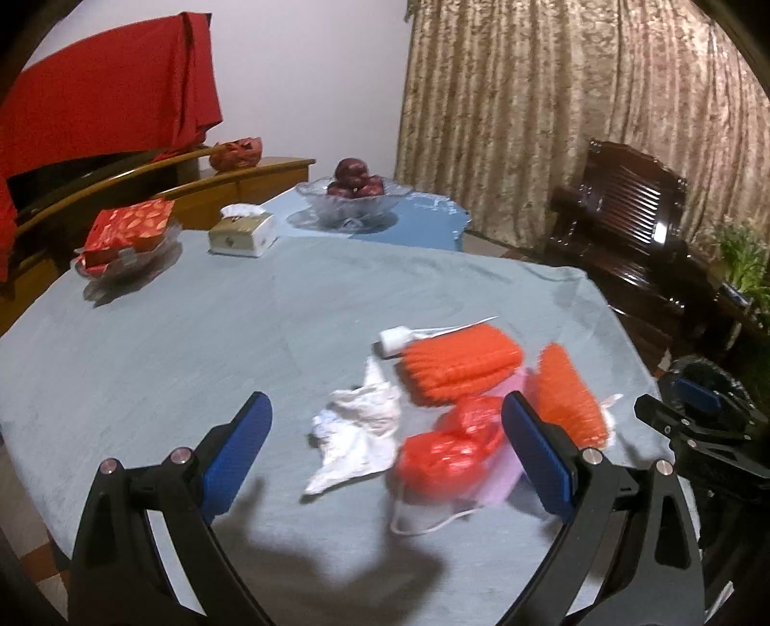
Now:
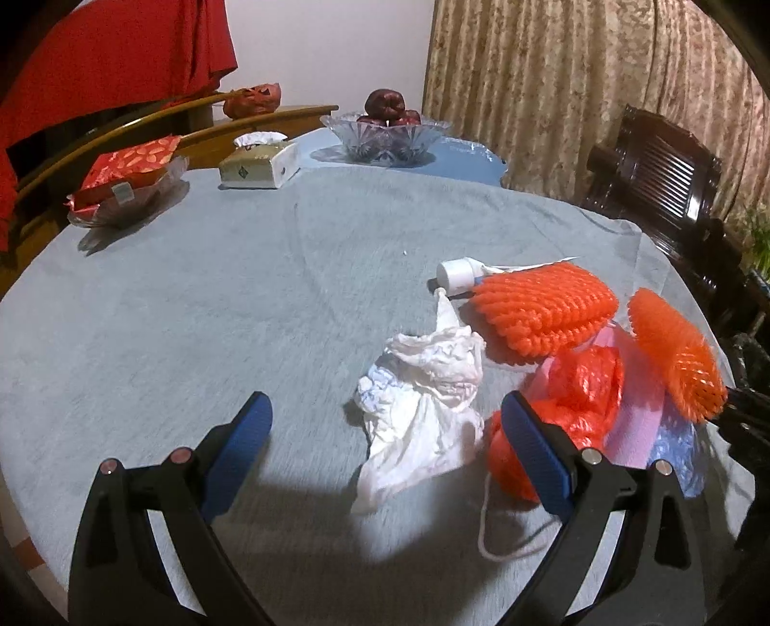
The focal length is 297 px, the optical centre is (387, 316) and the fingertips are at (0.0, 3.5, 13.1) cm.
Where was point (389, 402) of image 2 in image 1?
[334, 432]
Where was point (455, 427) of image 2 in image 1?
[376, 448]
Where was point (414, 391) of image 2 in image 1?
[353, 425]
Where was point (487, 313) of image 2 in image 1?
[410, 370]
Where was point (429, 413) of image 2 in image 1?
[360, 439]
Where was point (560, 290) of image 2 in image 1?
[465, 351]
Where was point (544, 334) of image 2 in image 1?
[450, 385]
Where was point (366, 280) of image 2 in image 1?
[326, 344]
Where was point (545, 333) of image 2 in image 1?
[452, 384]
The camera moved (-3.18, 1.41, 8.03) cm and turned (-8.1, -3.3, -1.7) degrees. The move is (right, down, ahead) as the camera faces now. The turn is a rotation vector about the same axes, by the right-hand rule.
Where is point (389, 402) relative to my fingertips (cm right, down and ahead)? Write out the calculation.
In image 1: (334, 432)
Lens distortion: too large to triangulate
Depth by eye ~ 13.9 cm
Right of the camera = (x - centre x) * depth / focal length = (389 - 387) * 13.9 / 297 = 0.1 cm
Down from the camera = (y - centre y) * depth / focal length = (402 - 316) * 13.9 / 297 = 4.0 cm
From the fingertips = (right, down, depth) - fingertips = (0.1, 4.0, 13.9) - (0.0, 3.5, 13.1) = (0.1, 0.5, 0.8) cm
Between the fingers? maybe
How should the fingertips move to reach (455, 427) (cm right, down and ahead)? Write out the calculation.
In image 1: (376, 448)
Lens distortion: too large to triangulate
Depth by eye ~ 13.9 cm
Right of the camera ~ 3.5 cm
Down from the camera ~ 5.6 cm
From the fingertips = (right, down, depth) - fingertips = (3.5, 5.6, 13.9) - (0.0, 3.5, 13.1) = (3.5, 2.1, 0.8) cm
Between the fingers? no
